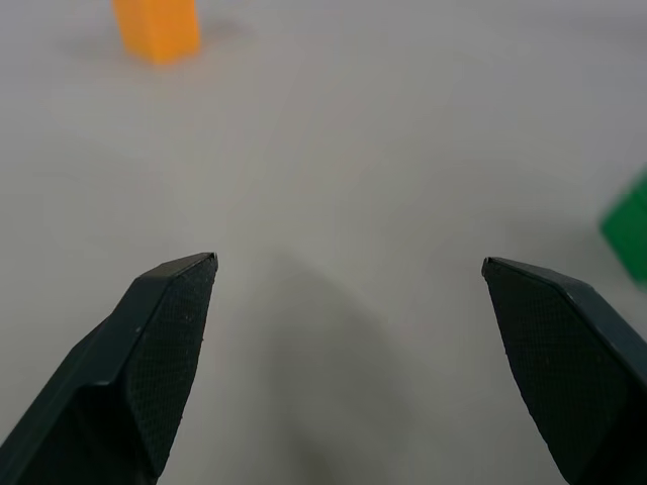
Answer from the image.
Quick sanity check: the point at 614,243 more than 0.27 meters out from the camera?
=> no
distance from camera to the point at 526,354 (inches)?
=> It's 3.2 inches away.
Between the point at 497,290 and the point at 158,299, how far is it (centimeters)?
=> The distance is about 7.4 centimeters.
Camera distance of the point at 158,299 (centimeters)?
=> Looks like 6.8 centimeters.
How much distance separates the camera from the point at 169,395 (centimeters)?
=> Depth: 7.0 centimeters.
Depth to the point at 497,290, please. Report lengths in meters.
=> I'd say 0.094 meters.
